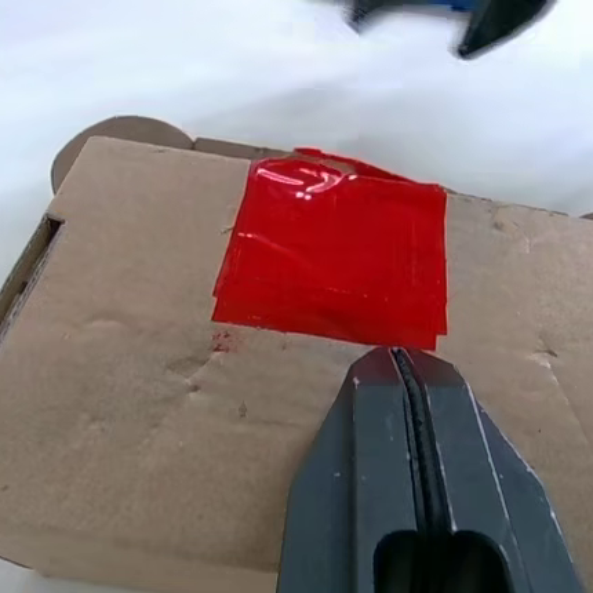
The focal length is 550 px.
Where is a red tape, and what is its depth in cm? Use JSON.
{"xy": [335, 255], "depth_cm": 11.8}
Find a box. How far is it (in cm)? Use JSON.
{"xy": [115, 437], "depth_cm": 9.0}
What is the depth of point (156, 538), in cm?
8.2
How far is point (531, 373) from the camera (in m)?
0.11
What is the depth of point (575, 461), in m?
0.10
